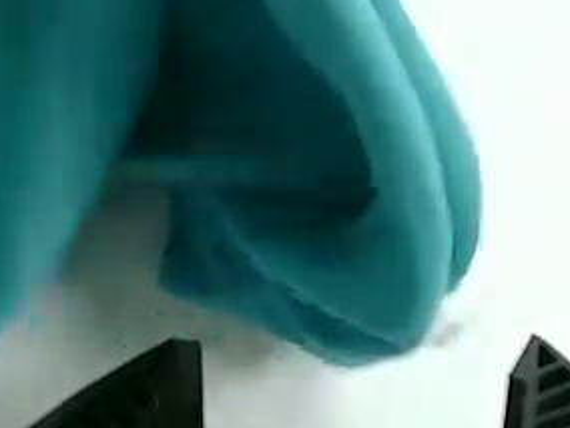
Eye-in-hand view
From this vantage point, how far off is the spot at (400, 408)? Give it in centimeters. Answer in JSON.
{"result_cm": 20.2}
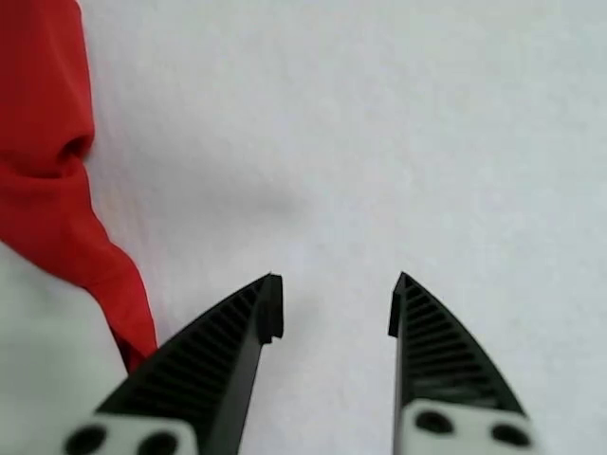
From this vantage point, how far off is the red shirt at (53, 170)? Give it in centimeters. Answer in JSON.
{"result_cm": 13.3}
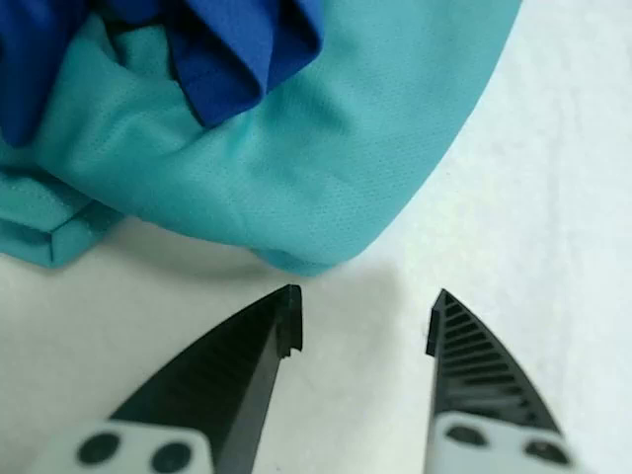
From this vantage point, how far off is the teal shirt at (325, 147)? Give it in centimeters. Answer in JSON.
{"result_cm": 12.3}
